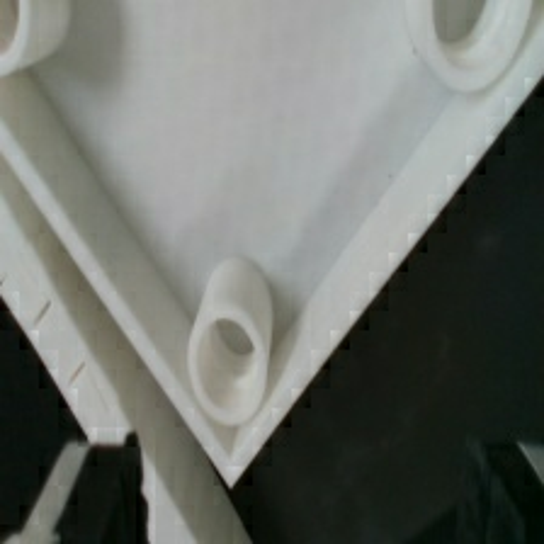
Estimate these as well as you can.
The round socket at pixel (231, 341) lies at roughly 17.8 cm from the camera.
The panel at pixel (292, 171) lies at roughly 16.2 cm from the camera.
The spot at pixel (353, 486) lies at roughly 19.6 cm from the camera.
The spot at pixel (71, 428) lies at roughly 20.1 cm from the camera.
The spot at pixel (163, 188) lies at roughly 16.9 cm from the camera.
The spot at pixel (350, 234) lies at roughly 16.5 cm from the camera.
